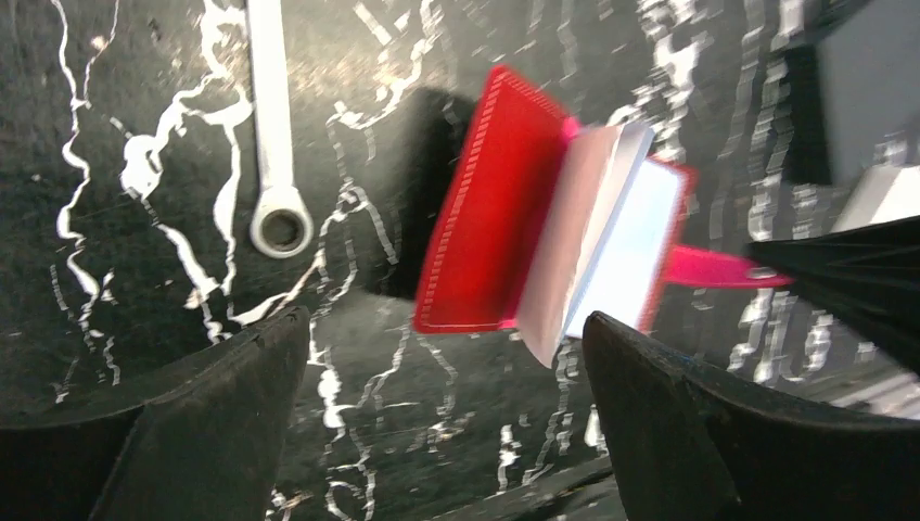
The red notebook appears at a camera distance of 18.0 centimeters.
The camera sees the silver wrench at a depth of 17.8 centimeters.
